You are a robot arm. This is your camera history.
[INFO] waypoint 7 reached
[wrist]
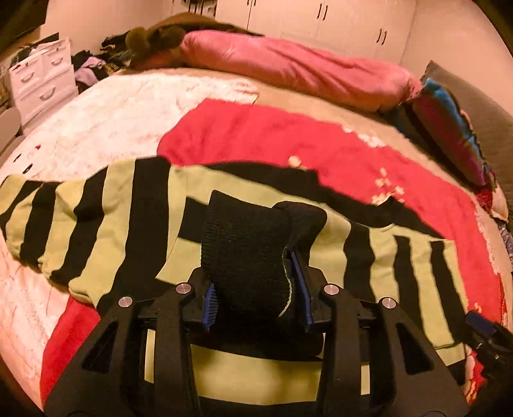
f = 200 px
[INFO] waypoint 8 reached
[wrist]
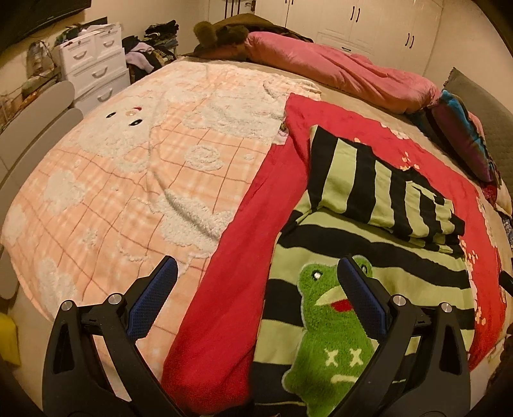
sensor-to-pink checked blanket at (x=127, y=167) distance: 28.6 cm
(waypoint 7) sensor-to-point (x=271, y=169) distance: 22.9 cm
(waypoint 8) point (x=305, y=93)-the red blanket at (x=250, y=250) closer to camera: the red blanket at (x=250, y=250)
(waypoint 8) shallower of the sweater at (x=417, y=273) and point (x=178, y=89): the sweater at (x=417, y=273)
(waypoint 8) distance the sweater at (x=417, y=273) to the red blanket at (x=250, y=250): 24.8 cm
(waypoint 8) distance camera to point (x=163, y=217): 23.8 cm
